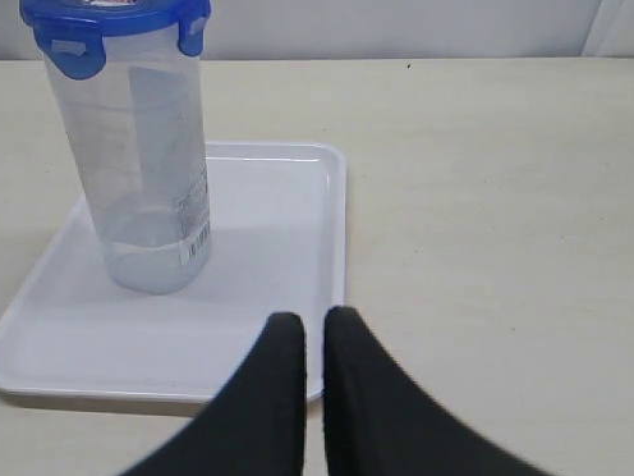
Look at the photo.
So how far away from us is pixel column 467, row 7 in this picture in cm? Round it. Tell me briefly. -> Maybe 69 centimetres.
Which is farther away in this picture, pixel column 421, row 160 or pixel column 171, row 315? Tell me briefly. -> Pixel column 421, row 160 lies farther out.
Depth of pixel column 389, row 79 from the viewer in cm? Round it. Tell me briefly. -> Close to 67 centimetres.
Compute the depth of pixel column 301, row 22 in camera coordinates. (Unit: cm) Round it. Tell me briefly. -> The depth is 69 centimetres.
